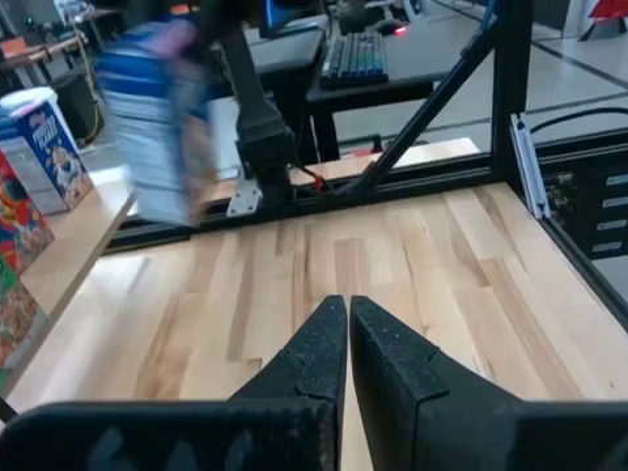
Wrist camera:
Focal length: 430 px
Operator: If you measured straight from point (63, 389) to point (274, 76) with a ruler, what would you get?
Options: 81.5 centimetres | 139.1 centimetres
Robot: 81.5 centimetres
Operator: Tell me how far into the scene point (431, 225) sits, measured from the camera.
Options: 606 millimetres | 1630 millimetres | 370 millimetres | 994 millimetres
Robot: 606 millimetres
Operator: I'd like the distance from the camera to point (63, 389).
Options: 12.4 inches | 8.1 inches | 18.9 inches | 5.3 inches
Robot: 18.9 inches
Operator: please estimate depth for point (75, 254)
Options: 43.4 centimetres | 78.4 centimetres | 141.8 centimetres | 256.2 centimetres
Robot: 43.4 centimetres
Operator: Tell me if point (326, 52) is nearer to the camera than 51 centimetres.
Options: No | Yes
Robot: No
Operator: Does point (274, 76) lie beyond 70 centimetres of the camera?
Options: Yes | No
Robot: Yes
